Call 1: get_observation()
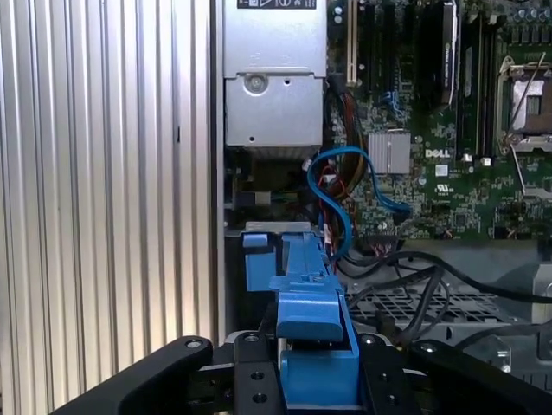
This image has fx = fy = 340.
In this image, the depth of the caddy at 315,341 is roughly 0.111 metres.
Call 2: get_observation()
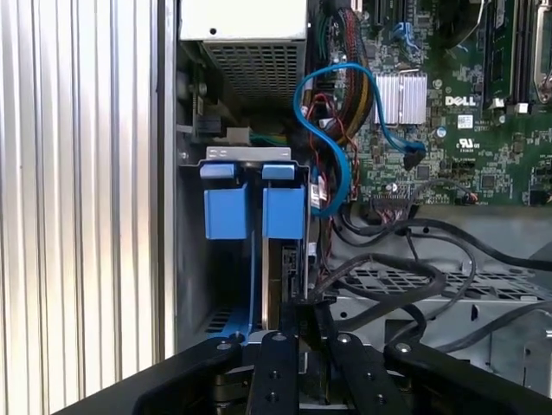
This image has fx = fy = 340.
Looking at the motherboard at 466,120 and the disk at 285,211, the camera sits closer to the disk.
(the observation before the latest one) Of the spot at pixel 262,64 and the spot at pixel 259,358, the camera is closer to the spot at pixel 259,358.
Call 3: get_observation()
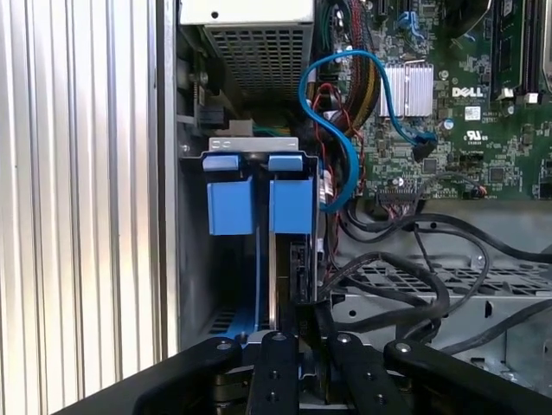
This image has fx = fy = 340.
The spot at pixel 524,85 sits 0.277 metres from the camera.
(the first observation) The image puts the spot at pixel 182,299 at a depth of 0.397 metres.
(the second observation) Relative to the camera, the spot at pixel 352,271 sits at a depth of 0.305 metres.
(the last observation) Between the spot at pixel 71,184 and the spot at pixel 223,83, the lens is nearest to the spot at pixel 223,83.
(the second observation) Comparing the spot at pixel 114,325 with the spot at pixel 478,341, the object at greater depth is the spot at pixel 114,325.
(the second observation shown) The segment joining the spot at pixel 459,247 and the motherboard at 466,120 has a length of 0.116 metres.
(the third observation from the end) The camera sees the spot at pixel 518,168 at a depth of 0.361 metres.
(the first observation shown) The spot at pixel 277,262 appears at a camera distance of 0.242 metres.
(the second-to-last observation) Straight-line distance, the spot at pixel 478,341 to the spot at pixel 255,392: 0.215 metres.
